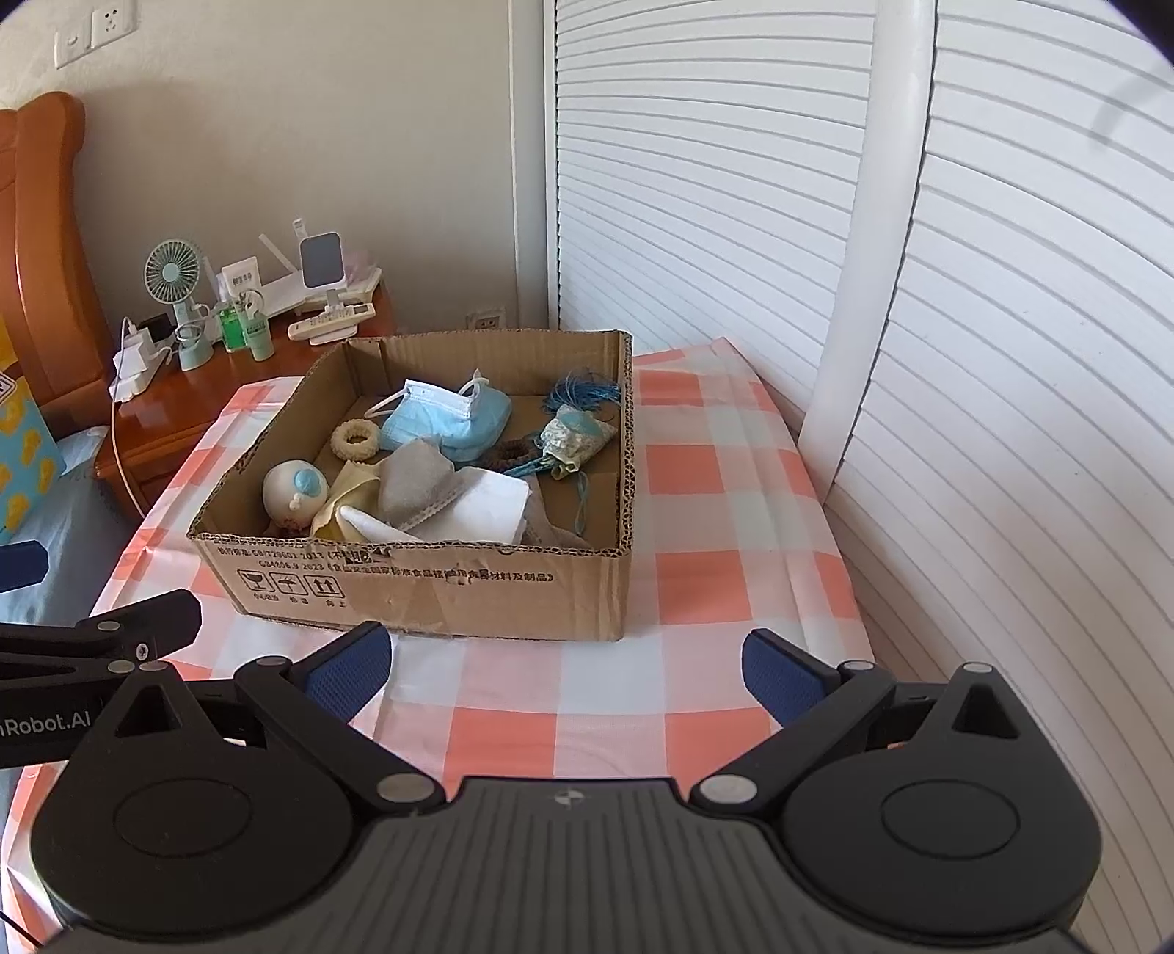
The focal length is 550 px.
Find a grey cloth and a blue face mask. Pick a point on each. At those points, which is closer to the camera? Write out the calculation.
Grey cloth: at (414, 478), depth ~ 33.5 cm
Blue face mask: at (447, 418), depth ~ 37.8 cm
Compare the depths: 33.5 < 37.8
Answer: grey cloth
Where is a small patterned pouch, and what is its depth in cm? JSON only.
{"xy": [577, 439], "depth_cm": 37.5}
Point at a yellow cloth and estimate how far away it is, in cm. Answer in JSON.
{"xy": [340, 505], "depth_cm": 31.6}
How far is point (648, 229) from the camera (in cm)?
65.8
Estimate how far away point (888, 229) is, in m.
0.285
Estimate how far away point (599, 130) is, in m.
0.686
